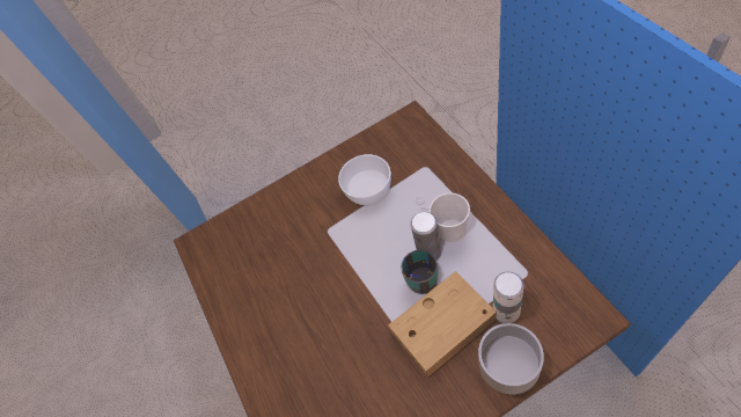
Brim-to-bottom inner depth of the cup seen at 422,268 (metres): 0.065
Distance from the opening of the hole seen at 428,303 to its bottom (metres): 0.014
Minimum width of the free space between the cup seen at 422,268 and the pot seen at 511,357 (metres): 0.147
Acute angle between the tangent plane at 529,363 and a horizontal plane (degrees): 0
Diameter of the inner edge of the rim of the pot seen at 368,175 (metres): 0.118
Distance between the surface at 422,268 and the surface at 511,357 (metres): 0.256
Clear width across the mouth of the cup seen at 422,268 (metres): 0.068
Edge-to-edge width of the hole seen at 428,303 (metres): 0.024
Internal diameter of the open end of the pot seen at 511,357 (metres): 0.105
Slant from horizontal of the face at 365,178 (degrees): 0
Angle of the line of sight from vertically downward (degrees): 34
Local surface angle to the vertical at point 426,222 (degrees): 89
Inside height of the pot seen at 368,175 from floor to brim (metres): 0.045
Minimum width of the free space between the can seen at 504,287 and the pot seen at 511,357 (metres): 0.021
